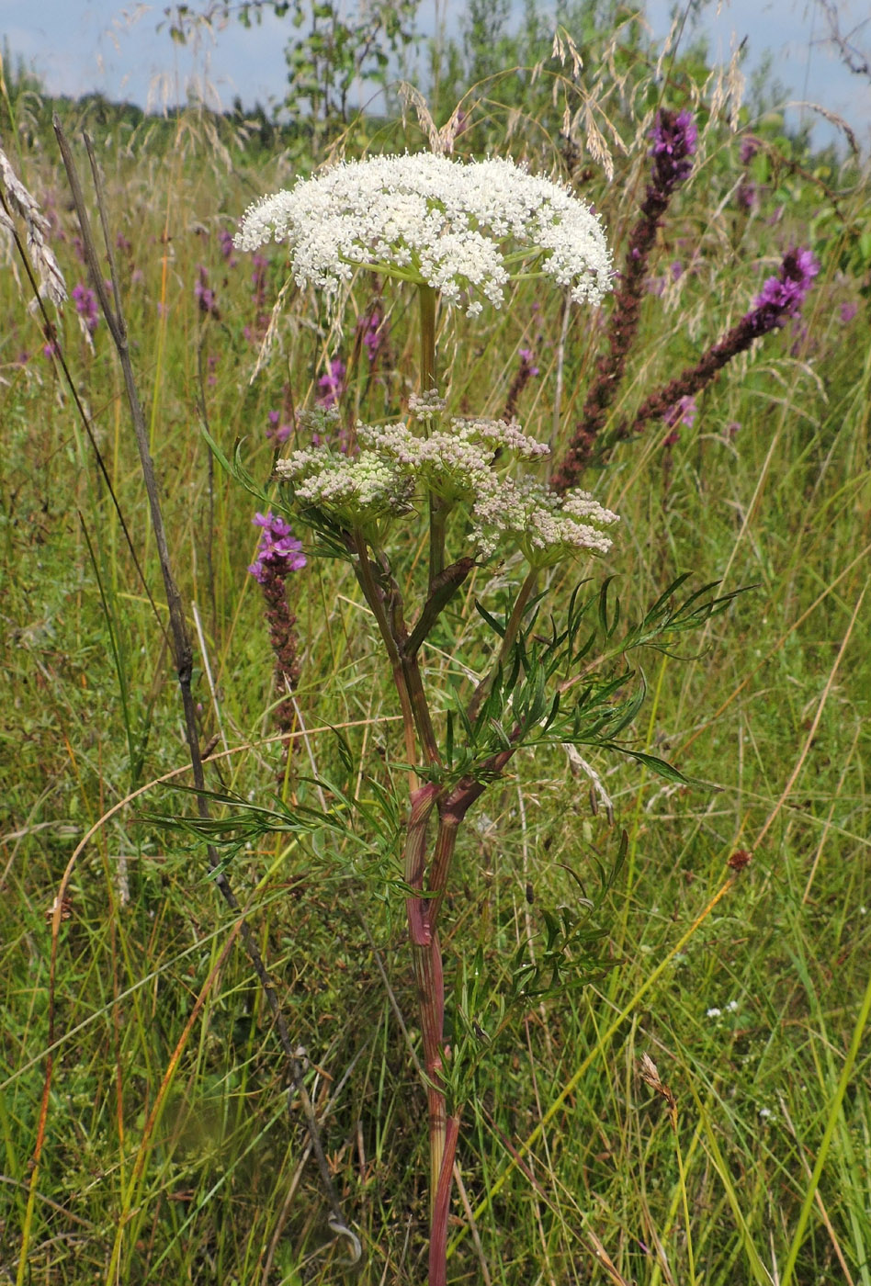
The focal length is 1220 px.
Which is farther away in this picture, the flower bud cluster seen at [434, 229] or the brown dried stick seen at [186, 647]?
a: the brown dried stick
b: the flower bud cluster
a

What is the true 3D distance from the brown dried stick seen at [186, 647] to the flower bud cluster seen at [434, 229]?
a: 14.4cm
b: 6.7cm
a

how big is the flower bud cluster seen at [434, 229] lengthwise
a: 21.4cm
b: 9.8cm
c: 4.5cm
b

